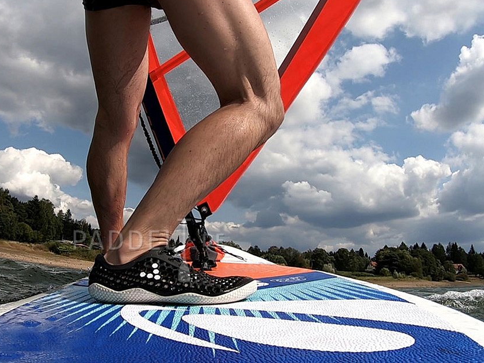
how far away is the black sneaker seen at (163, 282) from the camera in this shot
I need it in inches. Roughly 40 in from the viewpoint.
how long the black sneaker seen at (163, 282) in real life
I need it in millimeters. Somewhere around 279 mm.
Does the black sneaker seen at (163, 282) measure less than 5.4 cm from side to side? Nope
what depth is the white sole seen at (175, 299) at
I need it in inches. It's roughly 41 in from the lens.
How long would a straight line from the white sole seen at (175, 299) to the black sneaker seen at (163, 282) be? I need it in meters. They're about 0.04 m apart.
